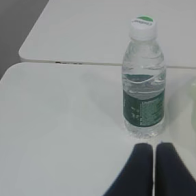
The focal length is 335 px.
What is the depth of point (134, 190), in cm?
8.6
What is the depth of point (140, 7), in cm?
78.5
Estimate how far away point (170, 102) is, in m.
0.536
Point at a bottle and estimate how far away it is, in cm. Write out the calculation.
Position in the image: (144, 87)
Edge pixels: (122, 76), (165, 76)
Size in pixels = 165 − 122 = 43 px
Actual size ≈ 5.5 cm
Depth = focal length × actual size ÷ size in pixels = 335 × 5.5 ÷ 43 = 42.8 cm
